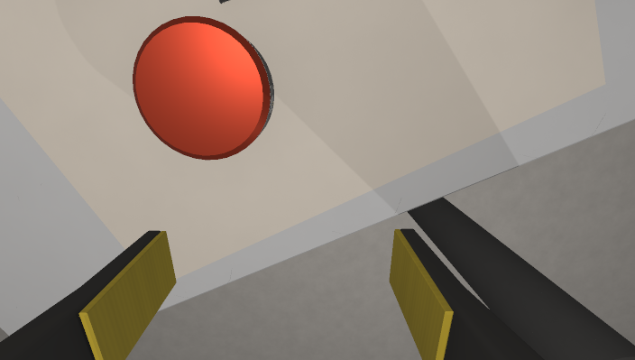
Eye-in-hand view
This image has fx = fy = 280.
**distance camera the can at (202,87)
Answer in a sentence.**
From where the picture was taken, the can at (202,87) is about 16.6 cm away.

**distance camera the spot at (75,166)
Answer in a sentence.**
From where the picture was taken, the spot at (75,166) is about 21.1 cm away.

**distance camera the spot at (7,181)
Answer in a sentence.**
From where the picture was taken, the spot at (7,181) is about 21.2 cm away.

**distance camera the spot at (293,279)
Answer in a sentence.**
From where the picture was taken, the spot at (293,279) is about 128.2 cm away.

